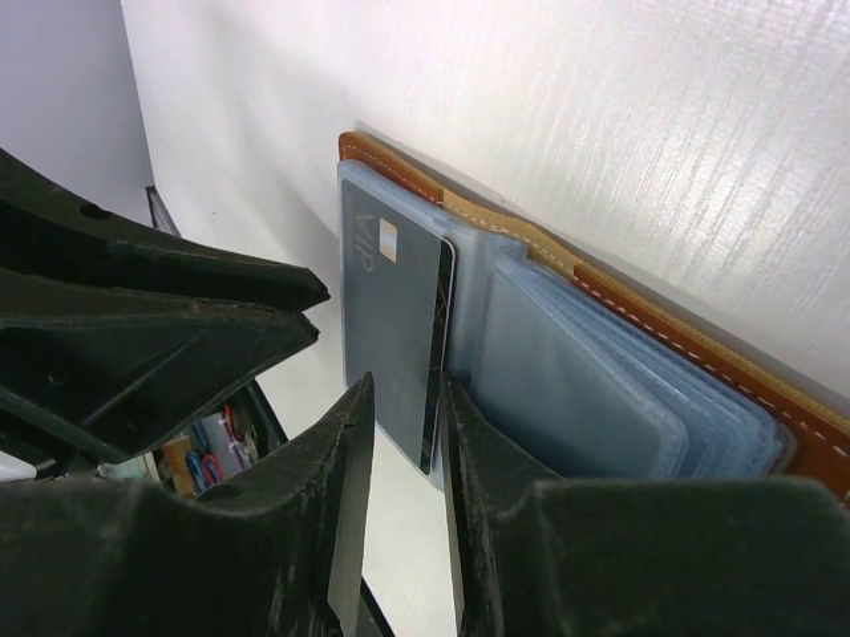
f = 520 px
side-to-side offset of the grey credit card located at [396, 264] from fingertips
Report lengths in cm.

left: 0.3

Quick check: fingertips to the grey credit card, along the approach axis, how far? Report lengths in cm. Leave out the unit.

2.5

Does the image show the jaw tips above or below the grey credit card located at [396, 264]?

below

